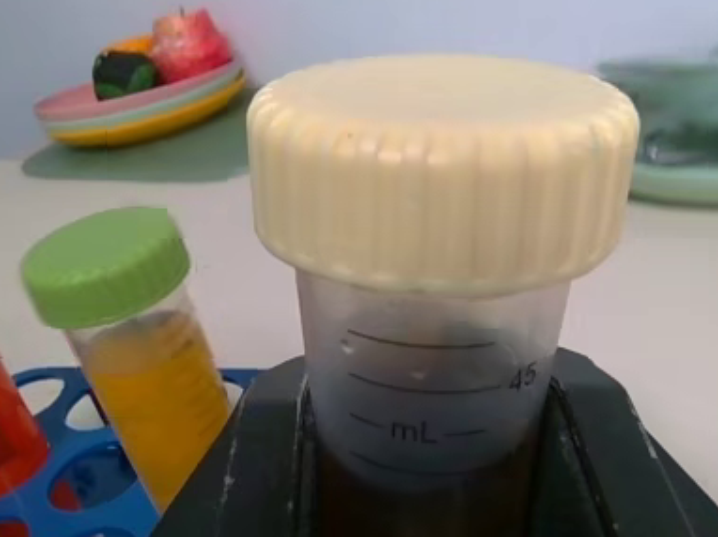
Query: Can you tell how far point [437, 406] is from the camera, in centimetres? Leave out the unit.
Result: 6.5
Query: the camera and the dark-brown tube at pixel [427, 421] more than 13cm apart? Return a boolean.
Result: false
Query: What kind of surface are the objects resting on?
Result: A white tabletop
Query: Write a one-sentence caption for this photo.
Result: A gripper holds a cream-capped tube of dark liquid near a blue rack, with a stack of colourful plates behind.
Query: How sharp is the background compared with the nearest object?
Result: Blurrier than the nearest object
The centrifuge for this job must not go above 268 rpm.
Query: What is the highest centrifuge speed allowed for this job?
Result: 268 rpm
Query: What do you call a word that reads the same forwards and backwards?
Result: A palindrome
